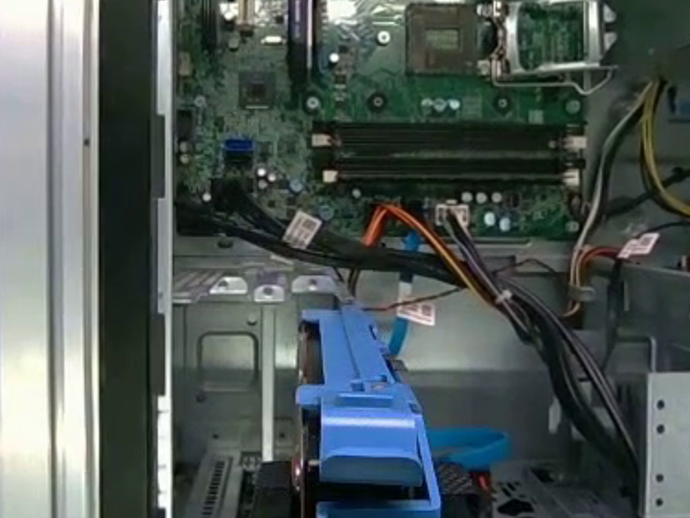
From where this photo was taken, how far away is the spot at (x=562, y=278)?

The depth is 45.2cm.

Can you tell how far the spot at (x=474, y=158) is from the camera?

Its depth is about 43.0cm.

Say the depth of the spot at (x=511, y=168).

It's roughly 43.1cm from the lens.

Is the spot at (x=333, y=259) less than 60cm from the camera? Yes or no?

Yes.

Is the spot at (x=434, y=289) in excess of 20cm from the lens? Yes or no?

Yes.

